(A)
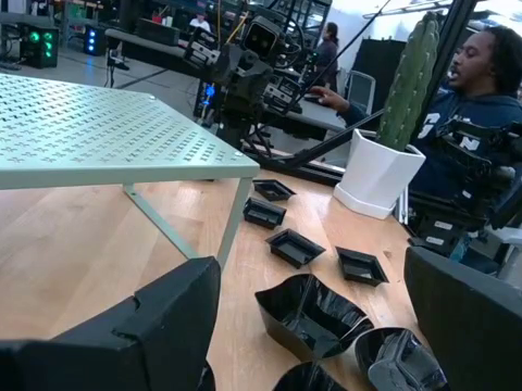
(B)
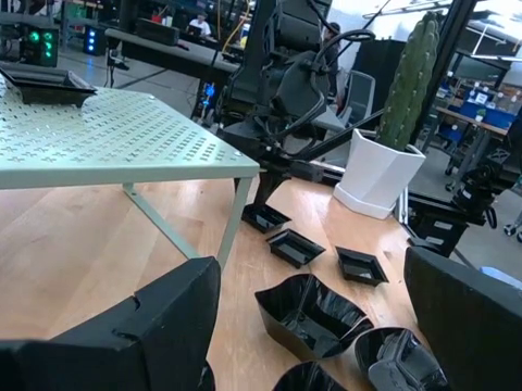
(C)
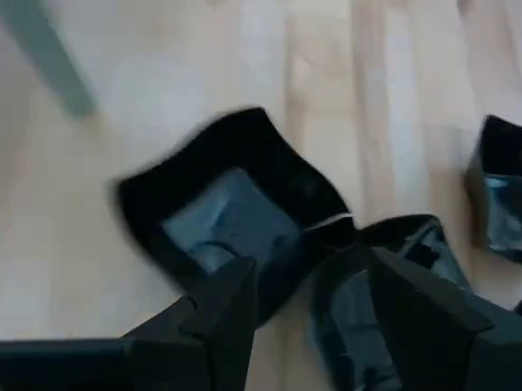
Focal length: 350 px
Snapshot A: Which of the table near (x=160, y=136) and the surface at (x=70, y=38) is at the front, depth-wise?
the table near (x=160, y=136)
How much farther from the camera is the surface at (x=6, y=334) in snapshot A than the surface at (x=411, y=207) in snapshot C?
0.041 m
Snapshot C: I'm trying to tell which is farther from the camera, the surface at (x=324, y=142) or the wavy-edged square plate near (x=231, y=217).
the surface at (x=324, y=142)
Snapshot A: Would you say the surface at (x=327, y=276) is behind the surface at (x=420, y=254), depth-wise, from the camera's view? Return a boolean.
true
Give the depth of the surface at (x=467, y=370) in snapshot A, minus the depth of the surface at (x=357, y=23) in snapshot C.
-0.193 m
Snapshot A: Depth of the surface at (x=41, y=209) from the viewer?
0.414 m
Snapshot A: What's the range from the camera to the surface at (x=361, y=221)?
0.645 m
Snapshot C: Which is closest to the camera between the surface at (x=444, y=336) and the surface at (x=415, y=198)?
the surface at (x=444, y=336)
